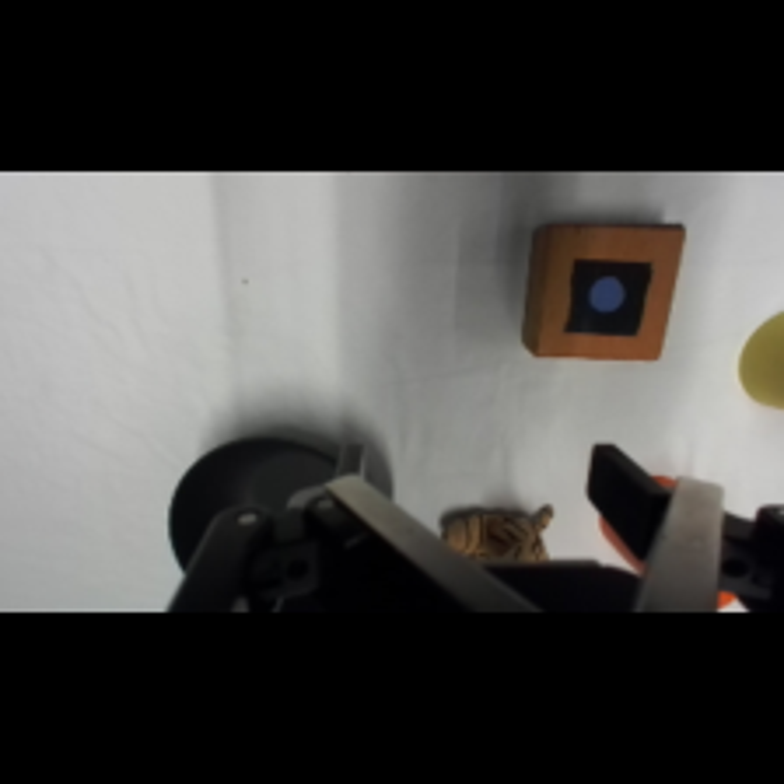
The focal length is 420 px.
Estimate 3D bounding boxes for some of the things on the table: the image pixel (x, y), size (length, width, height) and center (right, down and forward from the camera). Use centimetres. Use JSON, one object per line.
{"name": "orange wooden box", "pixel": [554, 246], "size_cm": [9.1, 8.7, 3.8], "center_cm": [14.2, -7.0, 30.1]}

